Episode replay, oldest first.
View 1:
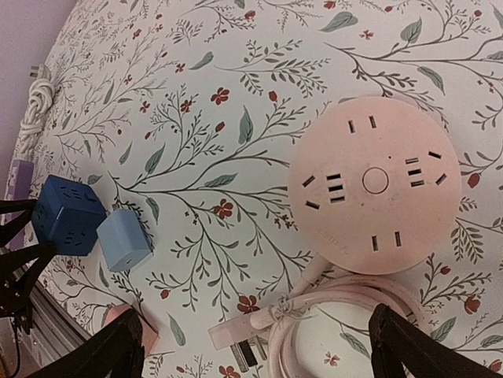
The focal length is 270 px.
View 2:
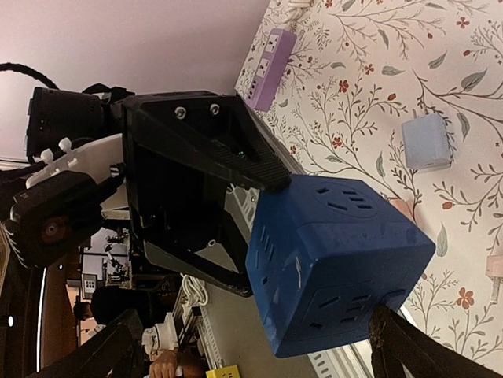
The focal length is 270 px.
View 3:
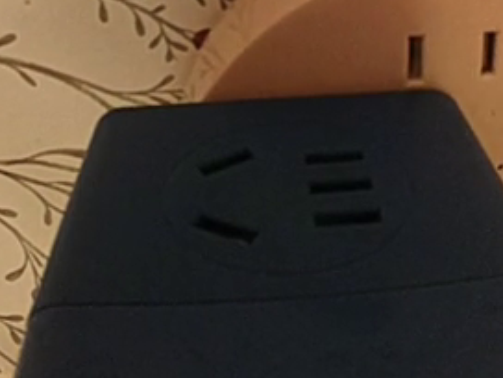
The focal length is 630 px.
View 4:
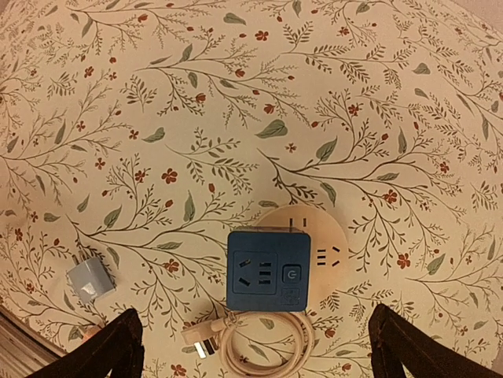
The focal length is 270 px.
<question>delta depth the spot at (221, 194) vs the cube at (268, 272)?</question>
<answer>9.5 cm</answer>
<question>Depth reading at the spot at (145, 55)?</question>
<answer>29.5 cm</answer>
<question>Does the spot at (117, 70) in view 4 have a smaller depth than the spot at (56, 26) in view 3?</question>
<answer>No</answer>
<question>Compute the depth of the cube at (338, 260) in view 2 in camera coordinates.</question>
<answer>7.7 cm</answer>
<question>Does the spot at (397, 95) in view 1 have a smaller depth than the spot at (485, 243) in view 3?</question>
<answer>No</answer>
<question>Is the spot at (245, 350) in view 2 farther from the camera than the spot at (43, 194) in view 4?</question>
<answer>Yes</answer>
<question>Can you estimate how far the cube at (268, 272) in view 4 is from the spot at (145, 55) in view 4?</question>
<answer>29.4 cm</answer>
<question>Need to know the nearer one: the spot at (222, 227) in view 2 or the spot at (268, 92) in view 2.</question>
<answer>The spot at (222, 227) in view 2</answer>
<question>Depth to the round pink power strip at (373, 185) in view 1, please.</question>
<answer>13.4 cm</answer>
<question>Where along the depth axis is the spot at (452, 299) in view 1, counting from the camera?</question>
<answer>12.6 cm</answer>
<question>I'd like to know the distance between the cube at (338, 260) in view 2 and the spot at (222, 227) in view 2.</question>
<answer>11.6 cm</answer>
